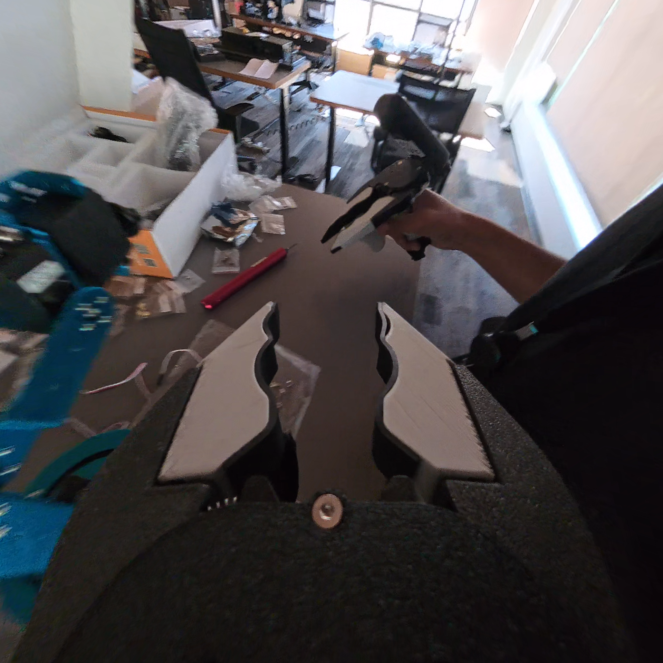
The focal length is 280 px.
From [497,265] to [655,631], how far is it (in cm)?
34.8

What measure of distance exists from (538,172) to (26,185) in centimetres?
401.9

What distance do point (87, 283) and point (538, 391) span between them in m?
0.367

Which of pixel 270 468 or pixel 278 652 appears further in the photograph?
pixel 270 468

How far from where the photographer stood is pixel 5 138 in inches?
16.39

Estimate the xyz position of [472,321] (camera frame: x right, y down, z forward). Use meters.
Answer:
(0.966, -0.070, 1.905)

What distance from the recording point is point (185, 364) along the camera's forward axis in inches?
13.84

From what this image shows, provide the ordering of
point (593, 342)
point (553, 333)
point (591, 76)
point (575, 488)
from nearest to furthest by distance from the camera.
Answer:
point (575, 488)
point (593, 342)
point (553, 333)
point (591, 76)

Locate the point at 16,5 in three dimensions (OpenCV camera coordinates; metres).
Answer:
(-0.398, -0.412, 0.352)

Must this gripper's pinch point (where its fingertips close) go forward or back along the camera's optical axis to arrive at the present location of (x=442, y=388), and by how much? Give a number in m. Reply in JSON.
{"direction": "back", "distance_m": 0.069}

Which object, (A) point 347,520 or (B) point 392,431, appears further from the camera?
(B) point 392,431

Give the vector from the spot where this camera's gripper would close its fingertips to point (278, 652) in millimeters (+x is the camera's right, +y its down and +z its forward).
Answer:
(-7, 57, -116)

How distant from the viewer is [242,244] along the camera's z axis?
0.489m

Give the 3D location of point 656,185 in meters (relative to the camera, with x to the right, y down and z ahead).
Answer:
(1.882, -0.843, 1.608)

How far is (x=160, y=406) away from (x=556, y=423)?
1.003 ft

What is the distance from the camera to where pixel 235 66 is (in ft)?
6.779

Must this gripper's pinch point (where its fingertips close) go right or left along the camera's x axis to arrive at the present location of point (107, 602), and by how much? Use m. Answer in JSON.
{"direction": "left", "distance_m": 0.033}

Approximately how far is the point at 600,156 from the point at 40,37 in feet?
10.577

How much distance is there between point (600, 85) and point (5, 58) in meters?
3.911

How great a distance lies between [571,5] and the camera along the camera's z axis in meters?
3.272

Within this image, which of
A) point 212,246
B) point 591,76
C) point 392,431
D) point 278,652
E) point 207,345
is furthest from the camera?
point 591,76

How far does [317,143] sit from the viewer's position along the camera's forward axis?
316.1cm

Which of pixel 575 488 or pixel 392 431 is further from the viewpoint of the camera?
pixel 575 488

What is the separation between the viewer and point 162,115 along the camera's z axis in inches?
19.32

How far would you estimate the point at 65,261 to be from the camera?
0.473 ft

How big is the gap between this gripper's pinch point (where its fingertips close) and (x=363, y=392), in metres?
0.230

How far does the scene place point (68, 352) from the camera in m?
0.139
